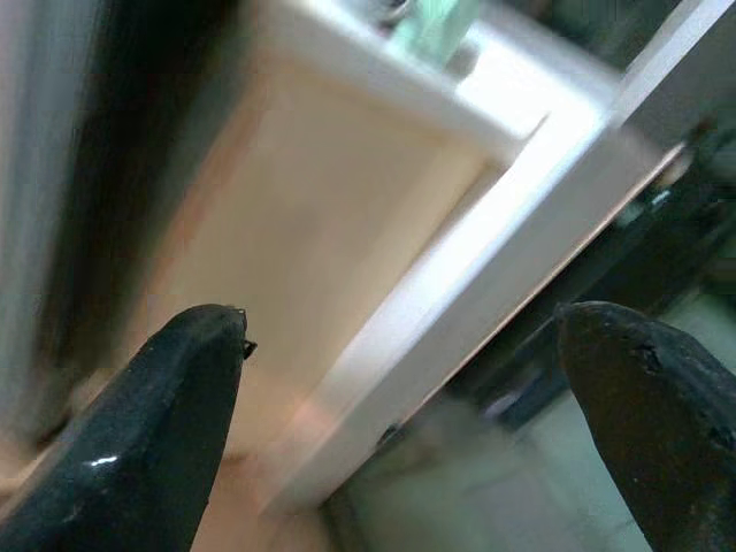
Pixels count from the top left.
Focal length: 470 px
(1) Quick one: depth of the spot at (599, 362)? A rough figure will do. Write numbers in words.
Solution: eighty-seven millimetres
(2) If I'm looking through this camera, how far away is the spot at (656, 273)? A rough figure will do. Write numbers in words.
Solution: nine hundred eighty-six millimetres
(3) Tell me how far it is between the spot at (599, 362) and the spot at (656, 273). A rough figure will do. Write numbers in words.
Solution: one thousand sixty-five millimetres
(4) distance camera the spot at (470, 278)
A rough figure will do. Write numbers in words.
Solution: five hundred fifty-three millimetres
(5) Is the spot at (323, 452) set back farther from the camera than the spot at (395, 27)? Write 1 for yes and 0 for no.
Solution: 1
